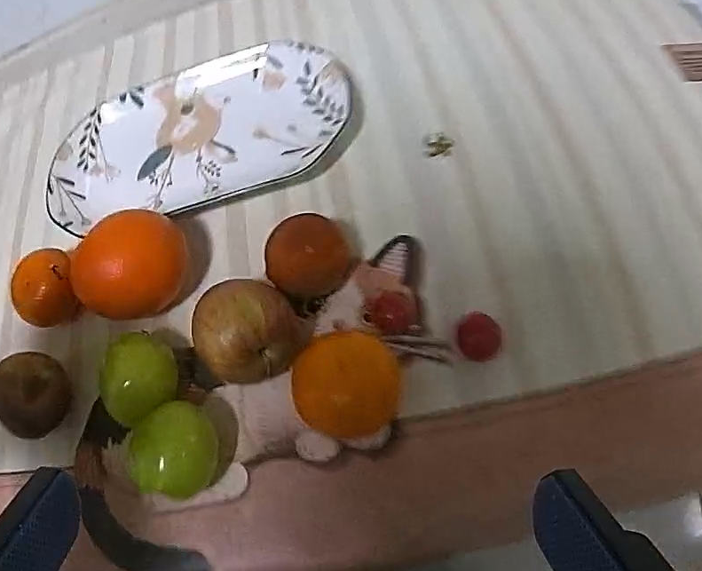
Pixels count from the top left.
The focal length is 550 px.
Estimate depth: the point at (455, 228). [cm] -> The camera is 38.0 cm from the point at (455, 228).
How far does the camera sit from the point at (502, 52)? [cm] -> It's roughly 44.3 cm from the lens.
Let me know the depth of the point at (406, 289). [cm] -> About 36.7 cm.
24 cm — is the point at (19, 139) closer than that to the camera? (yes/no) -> No
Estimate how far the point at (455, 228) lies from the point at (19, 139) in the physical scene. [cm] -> It's about 47.8 cm.
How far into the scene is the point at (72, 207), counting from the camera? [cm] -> 43.2 cm or so.
